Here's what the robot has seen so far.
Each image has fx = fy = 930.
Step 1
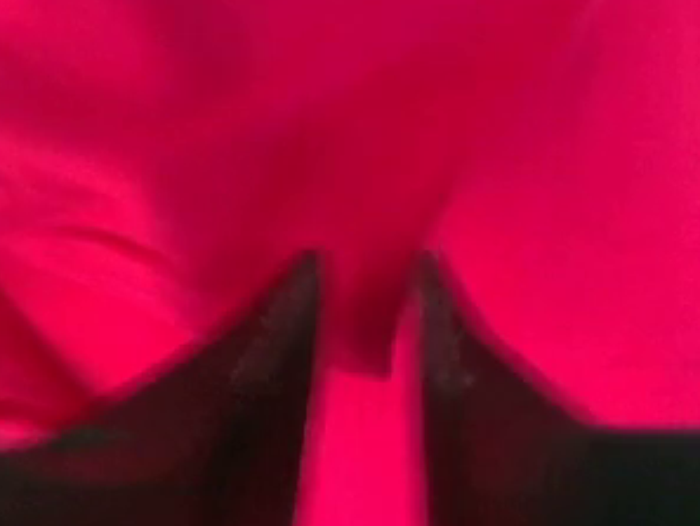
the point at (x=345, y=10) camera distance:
6.5in
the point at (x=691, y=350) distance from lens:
7.6in
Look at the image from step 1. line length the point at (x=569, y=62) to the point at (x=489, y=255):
1.7in
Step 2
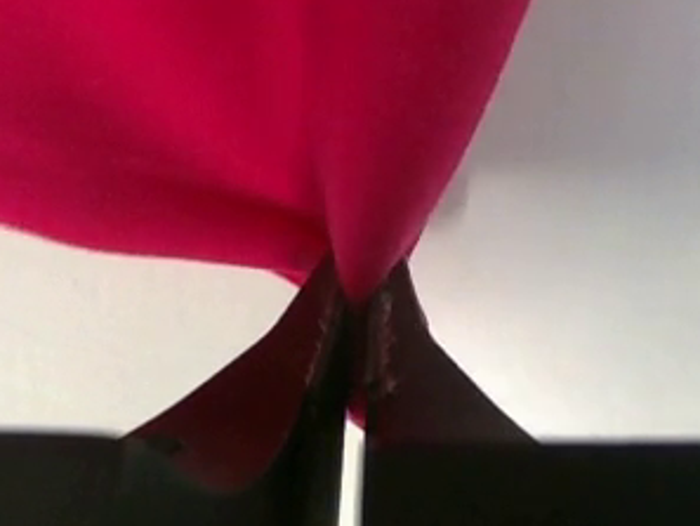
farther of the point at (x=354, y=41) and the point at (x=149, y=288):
The point at (x=149, y=288)
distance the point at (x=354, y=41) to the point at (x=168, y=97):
1.5in
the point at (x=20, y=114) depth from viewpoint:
6.7in
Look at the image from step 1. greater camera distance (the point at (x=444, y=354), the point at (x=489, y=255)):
The point at (x=489, y=255)
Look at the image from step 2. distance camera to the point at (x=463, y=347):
7.3in
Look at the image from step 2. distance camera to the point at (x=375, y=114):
5.7in
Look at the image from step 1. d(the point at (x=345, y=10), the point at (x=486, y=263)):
2.3in
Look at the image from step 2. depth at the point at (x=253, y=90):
6.0in
